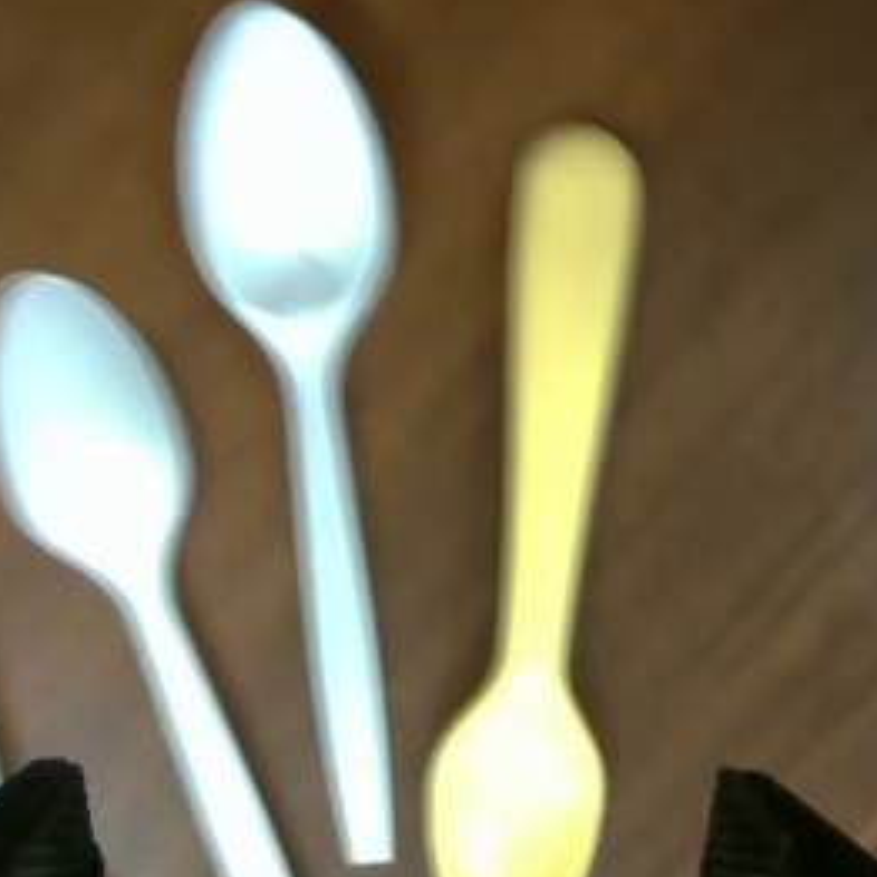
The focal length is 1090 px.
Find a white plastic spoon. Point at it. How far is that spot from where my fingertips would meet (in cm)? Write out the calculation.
Where the fingertips would meet: at (393, 816), depth ≈ 9.5 cm
White plastic spoon: at (289, 222), depth ≈ 20.8 cm
Ahead = object depth − fingertip depth = 20.8 − 9.5 = 11.3 cm
Right of the fingertips ≈ -2.0 cm
Down from the fingertips ≈ -7.2 cm
Distance = √(ahead² + right² + down²) = √(11.3² + (-2.0)² + (-7.2)²) = 13.5 cm
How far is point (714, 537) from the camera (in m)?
0.216
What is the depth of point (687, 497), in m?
0.216
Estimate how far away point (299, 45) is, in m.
0.202
